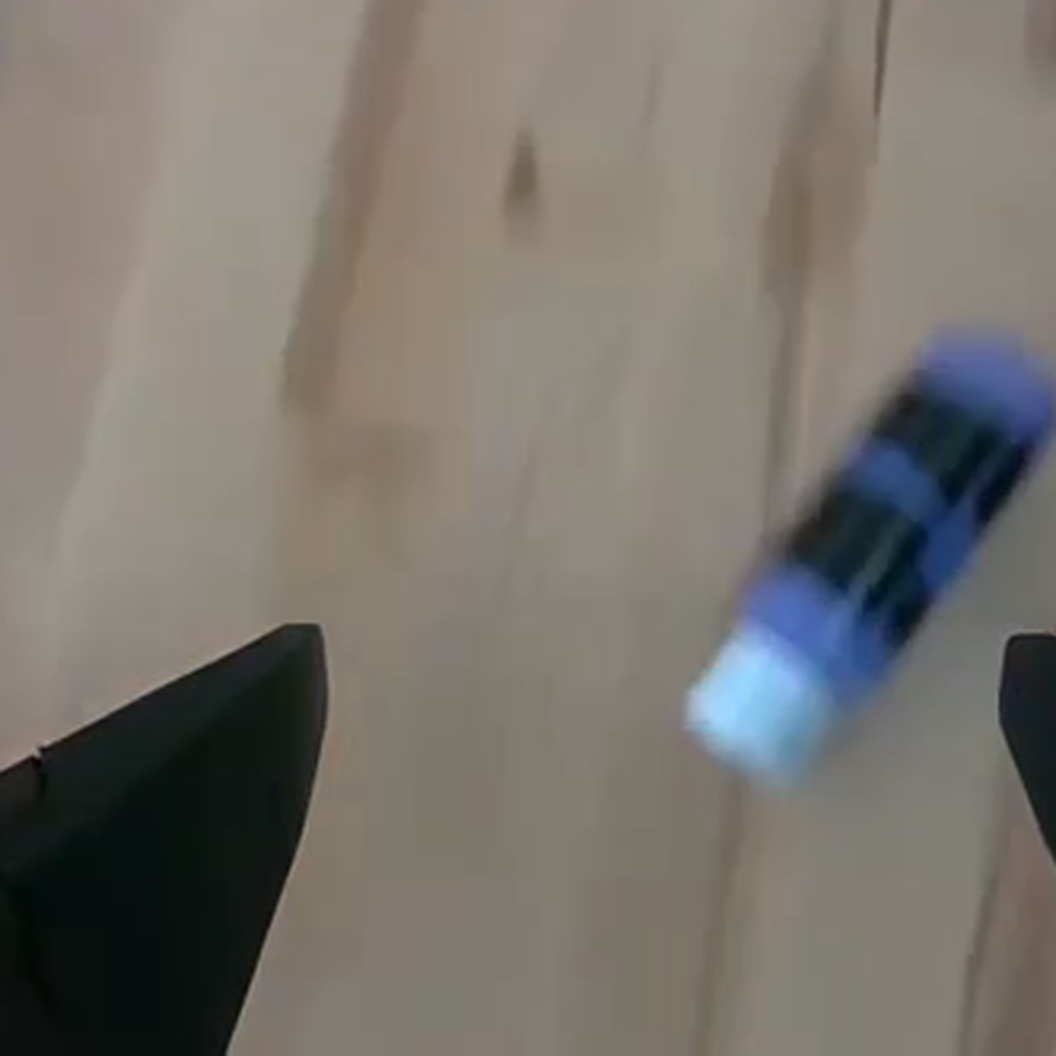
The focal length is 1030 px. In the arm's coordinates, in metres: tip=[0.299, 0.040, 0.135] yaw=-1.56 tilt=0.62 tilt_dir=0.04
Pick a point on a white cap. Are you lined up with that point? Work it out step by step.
White cap: pixel (761, 707)
Spot straight below the gripper: (637, 732)
Gap right in the image ≈ 0.023 m
Gap up in the image ≈ 0.003 m
Image right, in the arm's axes = (cos(yaw), sin(yaw)) = (cos(-1.56), sin(-1.56)) = (0.011, -1.000)
Image up, in the arm's axes = (-sin(yaw), cos(yaw)) = (1.000, 0.011)
Move = gap right × image right + gap up × image up = 0.023 × (0.011, -1.000) + 0.003 × (1.000, 0.011) = (0.003, -0.023) m
Goal = tip + move = (0.299, 0.040) + (0.003, -0.023) = (0.302, 0.017) m
Length of the move = √(0.003² + (-0.023)²) = 0.023 m
Lined up (within 0.02 m)? 0.023 ≥ 0.02, so no
